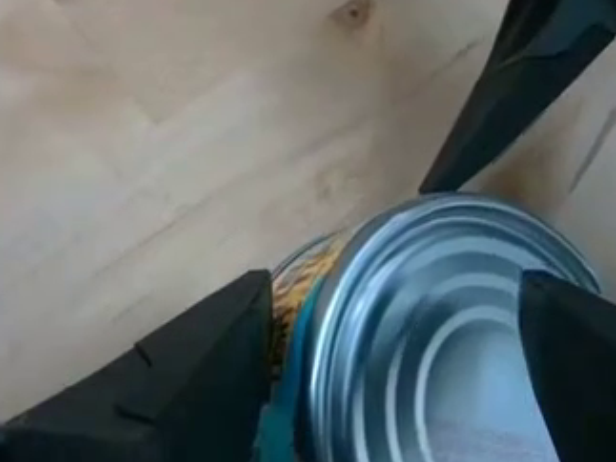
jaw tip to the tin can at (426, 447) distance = 0.026 m.
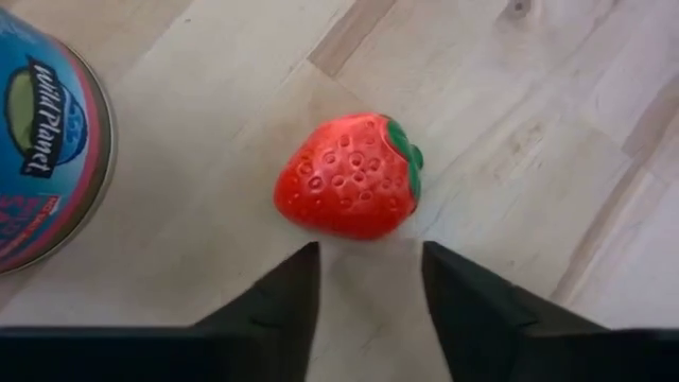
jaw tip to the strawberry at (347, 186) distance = 0.026 m.
